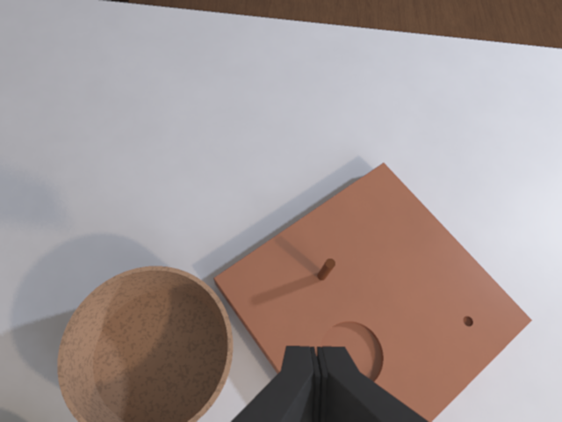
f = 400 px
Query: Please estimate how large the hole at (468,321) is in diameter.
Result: About 0.7 centimetres
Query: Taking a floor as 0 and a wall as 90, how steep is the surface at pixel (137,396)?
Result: About 0 degrees
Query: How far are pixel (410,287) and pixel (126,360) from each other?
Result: About 20.1 centimetres
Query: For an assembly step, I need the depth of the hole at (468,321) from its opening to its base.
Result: About 0.4 centimetres
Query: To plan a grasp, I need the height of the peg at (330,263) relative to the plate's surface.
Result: About 3.1 centimetres
